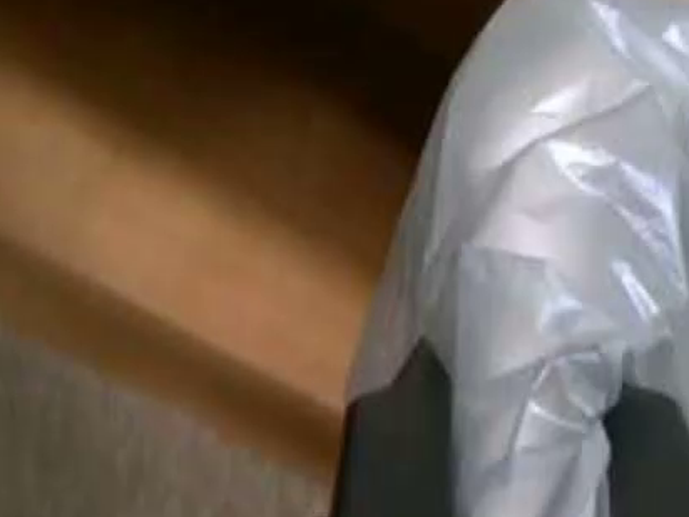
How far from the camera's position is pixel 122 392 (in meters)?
0.466

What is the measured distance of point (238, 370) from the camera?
437 mm

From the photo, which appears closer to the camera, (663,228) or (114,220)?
(663,228)

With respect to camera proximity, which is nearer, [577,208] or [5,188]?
[577,208]

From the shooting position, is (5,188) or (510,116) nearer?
(510,116)

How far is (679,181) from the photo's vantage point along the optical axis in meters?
0.123

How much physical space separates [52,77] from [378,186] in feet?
0.651

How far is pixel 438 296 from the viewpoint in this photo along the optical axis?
123mm

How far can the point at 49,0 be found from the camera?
1.667 ft

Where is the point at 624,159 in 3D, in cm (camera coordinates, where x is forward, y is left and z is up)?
(12.1, -4.2, 1.1)

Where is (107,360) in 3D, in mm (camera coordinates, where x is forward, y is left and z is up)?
(459, 128, -43)

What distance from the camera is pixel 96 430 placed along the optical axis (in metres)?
0.449

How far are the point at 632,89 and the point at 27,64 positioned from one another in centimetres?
41.9

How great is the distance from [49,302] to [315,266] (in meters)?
0.144

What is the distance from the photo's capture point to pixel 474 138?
0.128 meters

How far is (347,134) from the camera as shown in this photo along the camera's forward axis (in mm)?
557

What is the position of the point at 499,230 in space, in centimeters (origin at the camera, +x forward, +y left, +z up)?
(11.7, -2.2, 0.3)

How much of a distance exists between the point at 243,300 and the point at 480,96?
332mm

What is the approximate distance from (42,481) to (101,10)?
220 millimetres

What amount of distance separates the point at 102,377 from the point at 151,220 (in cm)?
7.2

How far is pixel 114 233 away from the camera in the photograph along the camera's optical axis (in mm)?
442
